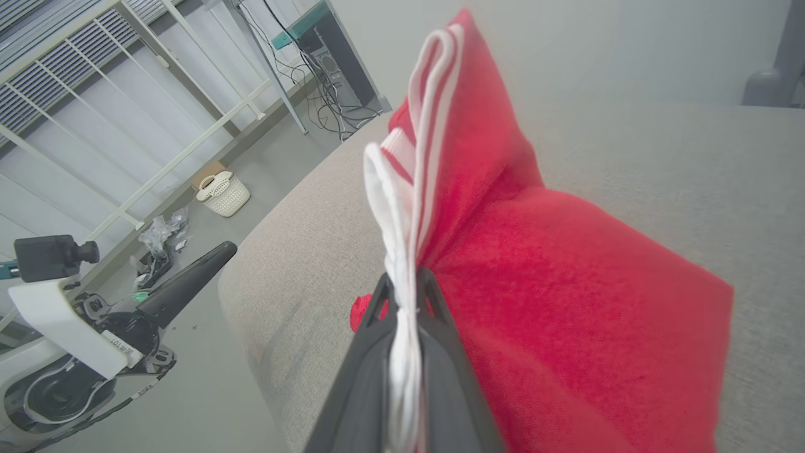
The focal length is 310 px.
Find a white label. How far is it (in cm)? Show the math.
Location: (133, 354)
Edge pixels: (105, 330), (137, 362)
Apparent size = sqrt((137 - 105)^2 + (362 - 330)^2) = 45 px
Actual size ≈ 3.2 cm
Depth = focal length * actual size / apparent size = 310 * 3.2 / 45 = 22.0 cm
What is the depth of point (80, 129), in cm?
143.9
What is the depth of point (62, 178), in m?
1.46
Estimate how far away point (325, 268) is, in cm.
38.2
